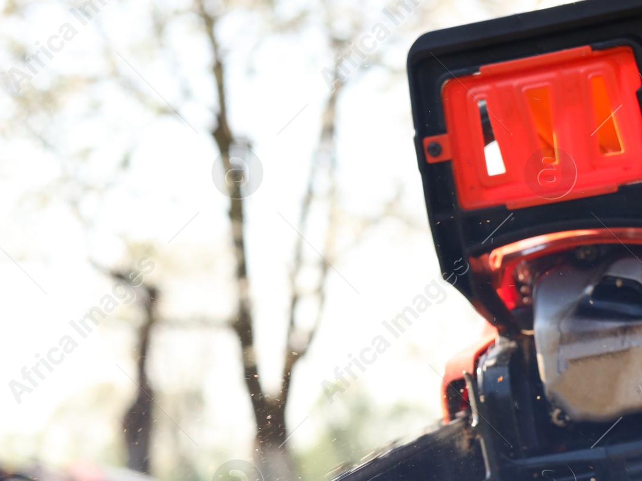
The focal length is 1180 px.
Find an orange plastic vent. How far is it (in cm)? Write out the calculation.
Pixel: (547, 129)
Edge pixels: (426, 145), (639, 115)
Size in pixels = √((639 - 426)² + (145 - 115)²) = 215 px
Physical size ≈ 11.3 cm
Distance = focal length × physical size / size in pixels = 1180 × 11.3 / 215 = 62.0 cm
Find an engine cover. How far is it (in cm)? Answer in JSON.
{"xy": [613, 335], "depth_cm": 63.6}
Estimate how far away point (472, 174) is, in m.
0.633
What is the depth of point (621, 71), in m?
0.612
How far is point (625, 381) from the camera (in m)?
0.647
